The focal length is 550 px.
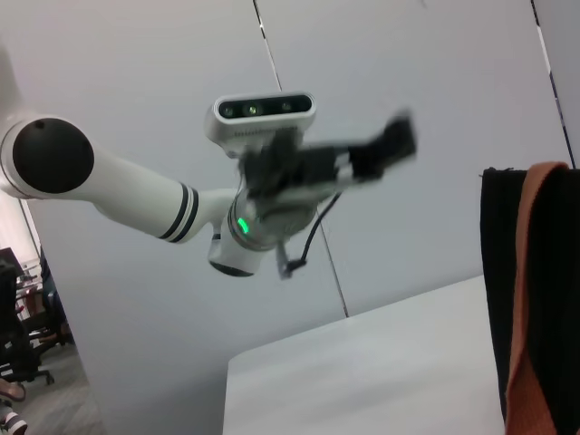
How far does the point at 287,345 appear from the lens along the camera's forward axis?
2.503ft

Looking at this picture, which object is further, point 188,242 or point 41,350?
point 41,350

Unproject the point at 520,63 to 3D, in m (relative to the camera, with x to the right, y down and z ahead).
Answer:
(0.332, -0.229, 0.819)

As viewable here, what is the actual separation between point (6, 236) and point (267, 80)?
4.623 metres

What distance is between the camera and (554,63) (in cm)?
81.8

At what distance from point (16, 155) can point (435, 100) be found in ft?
1.927

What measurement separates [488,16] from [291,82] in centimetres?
30.6

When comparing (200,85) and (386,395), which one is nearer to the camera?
(386,395)

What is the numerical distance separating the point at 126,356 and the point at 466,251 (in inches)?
20.54

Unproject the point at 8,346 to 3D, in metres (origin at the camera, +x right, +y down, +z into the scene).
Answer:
(-2.019, 0.898, 3.892)

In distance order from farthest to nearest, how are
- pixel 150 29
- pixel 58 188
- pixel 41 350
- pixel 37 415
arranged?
pixel 41 350, pixel 37 415, pixel 150 29, pixel 58 188

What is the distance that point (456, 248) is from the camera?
830 millimetres

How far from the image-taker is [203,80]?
2.516 ft

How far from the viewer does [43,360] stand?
449.3 centimetres

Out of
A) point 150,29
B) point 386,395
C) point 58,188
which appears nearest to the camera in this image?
point 58,188

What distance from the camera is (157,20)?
2.478 feet

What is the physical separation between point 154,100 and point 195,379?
40.2 cm

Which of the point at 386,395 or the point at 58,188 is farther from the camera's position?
the point at 386,395

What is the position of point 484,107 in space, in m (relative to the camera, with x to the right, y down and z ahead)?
(0.279, -0.165, 0.818)

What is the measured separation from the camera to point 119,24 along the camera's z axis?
0.750m

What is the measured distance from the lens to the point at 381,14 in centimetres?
79.0

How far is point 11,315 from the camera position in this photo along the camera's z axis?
3.989m

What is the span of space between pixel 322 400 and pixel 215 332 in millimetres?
285
